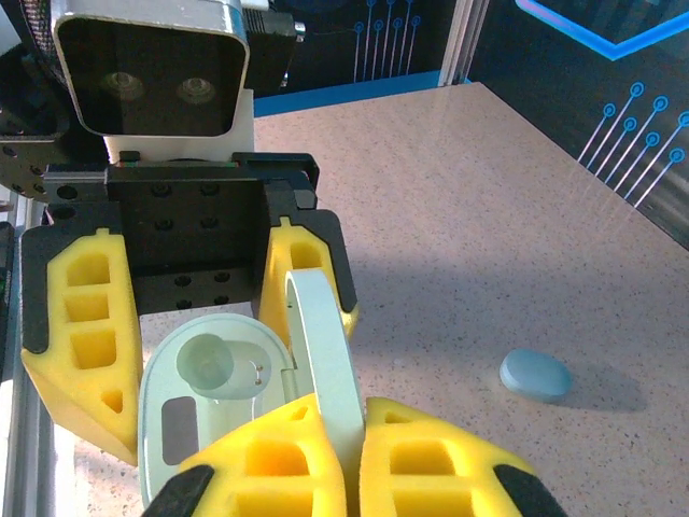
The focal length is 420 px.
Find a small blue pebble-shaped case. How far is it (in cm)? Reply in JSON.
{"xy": [535, 375], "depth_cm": 37.4}
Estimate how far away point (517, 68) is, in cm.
70.7
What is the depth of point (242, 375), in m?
0.11
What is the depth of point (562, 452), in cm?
35.7
